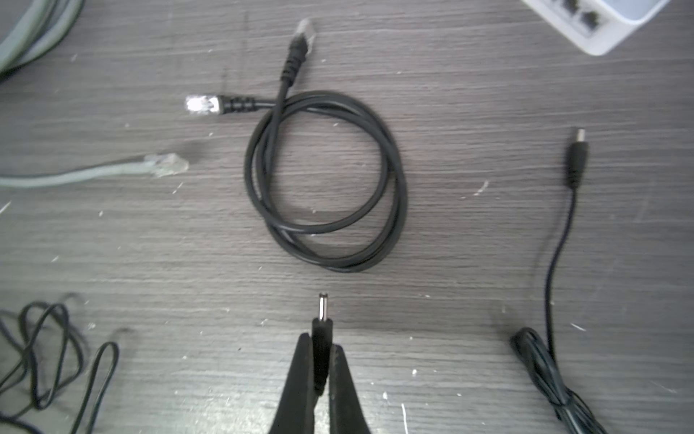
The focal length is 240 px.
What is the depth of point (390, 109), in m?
0.166
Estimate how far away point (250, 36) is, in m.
0.183
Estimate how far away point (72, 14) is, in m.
0.196
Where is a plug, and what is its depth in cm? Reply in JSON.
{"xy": [577, 152], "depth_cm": 14.8}
